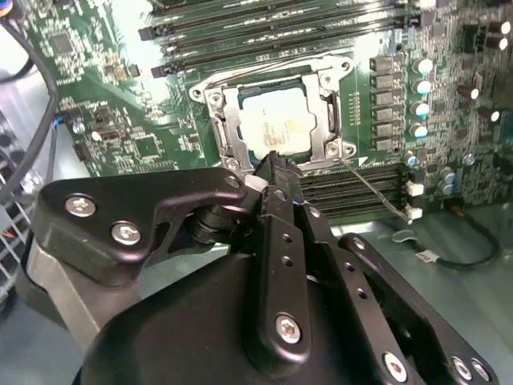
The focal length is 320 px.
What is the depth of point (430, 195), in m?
0.23
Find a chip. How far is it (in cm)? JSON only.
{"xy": [61, 43], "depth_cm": 19.2}
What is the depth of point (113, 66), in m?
0.20
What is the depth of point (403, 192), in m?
0.22
